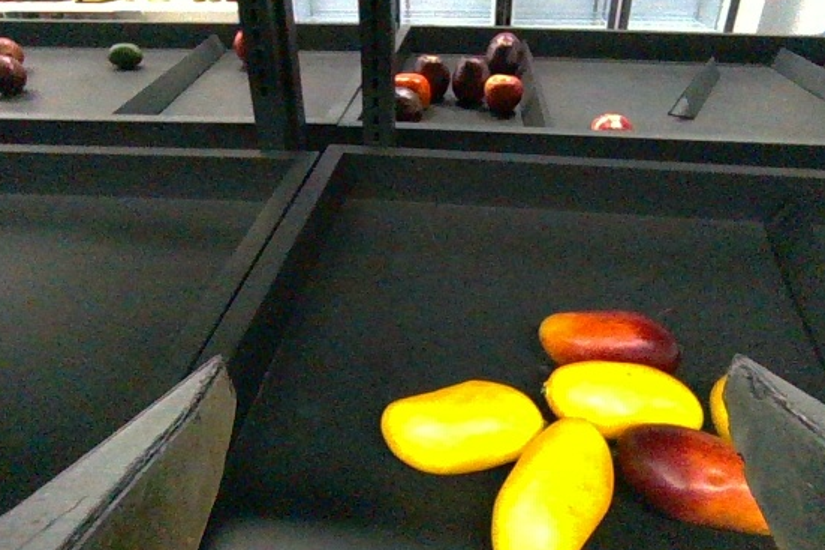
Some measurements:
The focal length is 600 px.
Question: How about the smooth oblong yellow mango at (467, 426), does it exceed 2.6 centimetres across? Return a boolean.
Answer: true

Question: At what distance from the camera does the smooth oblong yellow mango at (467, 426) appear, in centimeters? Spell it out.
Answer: forty-five centimetres

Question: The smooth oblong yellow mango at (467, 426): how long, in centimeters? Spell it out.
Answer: twelve centimetres

